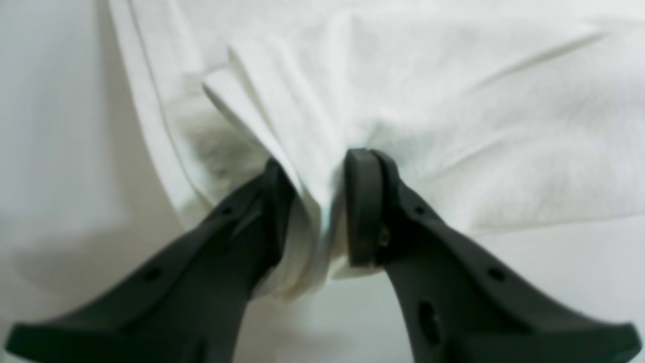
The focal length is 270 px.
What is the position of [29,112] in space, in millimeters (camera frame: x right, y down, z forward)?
(-140, -34, 125)

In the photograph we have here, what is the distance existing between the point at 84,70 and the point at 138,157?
4.8 cm

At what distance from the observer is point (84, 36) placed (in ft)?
0.396

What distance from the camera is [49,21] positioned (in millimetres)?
122

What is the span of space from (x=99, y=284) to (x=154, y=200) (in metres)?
0.048

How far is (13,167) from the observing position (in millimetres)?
127

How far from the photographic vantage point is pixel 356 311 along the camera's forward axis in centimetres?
11.0

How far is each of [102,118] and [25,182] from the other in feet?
0.167

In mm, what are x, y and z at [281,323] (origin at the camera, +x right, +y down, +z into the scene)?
(-19, 58, 113)

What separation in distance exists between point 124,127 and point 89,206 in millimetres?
40

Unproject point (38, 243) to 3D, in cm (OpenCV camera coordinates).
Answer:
(-13.7, 2.8, 12.7)

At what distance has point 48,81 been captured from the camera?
0.123 metres

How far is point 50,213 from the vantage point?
0.125 meters

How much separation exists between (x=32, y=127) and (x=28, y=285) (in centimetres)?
7.5

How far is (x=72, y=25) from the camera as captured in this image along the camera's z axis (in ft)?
0.398

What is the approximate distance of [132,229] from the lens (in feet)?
0.396

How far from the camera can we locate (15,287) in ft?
0.422

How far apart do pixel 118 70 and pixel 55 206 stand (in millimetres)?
70
